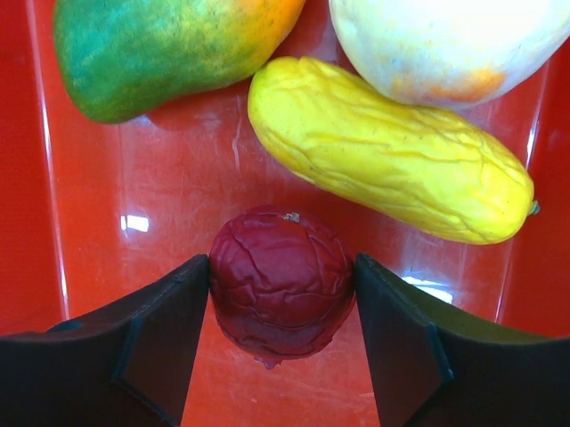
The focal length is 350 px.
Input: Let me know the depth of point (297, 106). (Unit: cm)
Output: Around 13.0 cm
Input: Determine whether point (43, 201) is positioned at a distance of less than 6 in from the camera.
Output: No
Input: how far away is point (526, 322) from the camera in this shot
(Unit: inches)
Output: Around 6.0 in
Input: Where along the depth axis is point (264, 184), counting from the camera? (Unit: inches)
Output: Around 7.1 in
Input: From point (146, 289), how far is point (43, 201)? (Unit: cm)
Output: Around 14.5 cm
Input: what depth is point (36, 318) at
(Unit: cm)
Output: Around 20.4 cm
